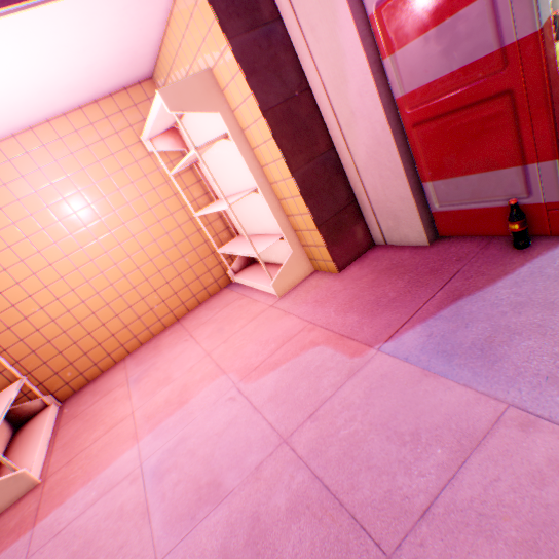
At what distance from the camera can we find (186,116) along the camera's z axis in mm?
3576

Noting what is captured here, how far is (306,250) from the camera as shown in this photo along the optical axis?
3.36 m

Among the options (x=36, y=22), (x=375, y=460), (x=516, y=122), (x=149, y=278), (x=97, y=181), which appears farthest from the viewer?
(x=149, y=278)

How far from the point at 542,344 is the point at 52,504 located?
10.1 ft

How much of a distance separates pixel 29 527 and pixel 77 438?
783 millimetres

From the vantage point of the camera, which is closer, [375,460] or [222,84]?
[375,460]

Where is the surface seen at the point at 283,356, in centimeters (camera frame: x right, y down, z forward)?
(3, 56, 238)

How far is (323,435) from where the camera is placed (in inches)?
62.7

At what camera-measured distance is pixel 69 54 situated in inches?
104

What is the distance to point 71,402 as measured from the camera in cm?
367

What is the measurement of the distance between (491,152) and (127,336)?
13.3 ft

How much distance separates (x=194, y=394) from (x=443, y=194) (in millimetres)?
2414

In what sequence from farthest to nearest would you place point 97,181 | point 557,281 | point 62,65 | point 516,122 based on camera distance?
point 97,181
point 62,65
point 516,122
point 557,281

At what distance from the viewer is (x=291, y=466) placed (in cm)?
153

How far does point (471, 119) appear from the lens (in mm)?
1985

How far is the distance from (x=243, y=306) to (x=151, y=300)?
1314mm

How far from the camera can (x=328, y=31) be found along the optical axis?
7.69 feet

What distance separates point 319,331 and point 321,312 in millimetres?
251

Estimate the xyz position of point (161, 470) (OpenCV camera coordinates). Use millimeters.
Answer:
(-708, 1156, 1967)

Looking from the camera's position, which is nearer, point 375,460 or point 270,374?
point 375,460

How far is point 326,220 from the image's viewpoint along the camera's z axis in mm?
2986

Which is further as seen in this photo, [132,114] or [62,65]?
[132,114]

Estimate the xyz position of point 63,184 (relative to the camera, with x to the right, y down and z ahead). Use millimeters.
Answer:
(-2285, -996, 3649)
